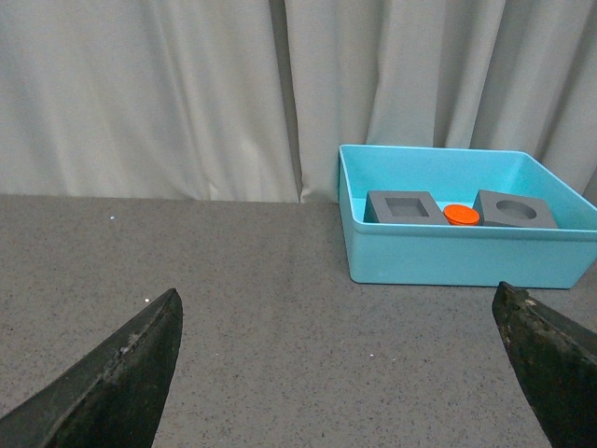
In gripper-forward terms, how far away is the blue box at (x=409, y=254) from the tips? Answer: Still 295 millimetres.
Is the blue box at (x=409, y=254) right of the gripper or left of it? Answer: Pretty sure it's right.
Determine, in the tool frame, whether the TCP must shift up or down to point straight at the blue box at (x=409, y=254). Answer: It's down in the gripper's frame.
